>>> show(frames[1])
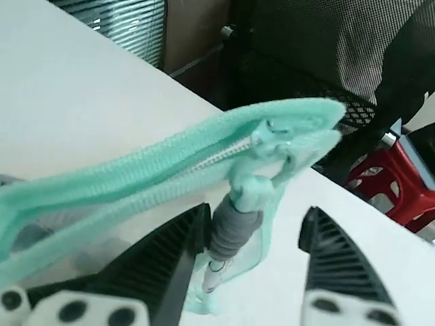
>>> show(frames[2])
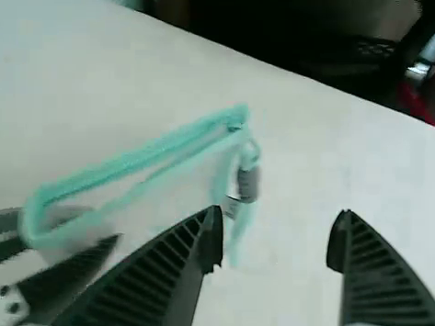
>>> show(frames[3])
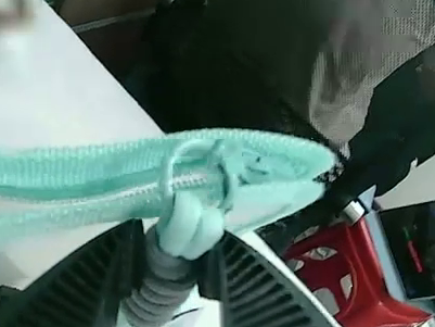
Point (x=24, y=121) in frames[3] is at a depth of 14 in.
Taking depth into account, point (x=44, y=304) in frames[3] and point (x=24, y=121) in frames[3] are 12 in apart.
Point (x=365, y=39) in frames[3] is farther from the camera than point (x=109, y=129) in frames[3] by 10 in.
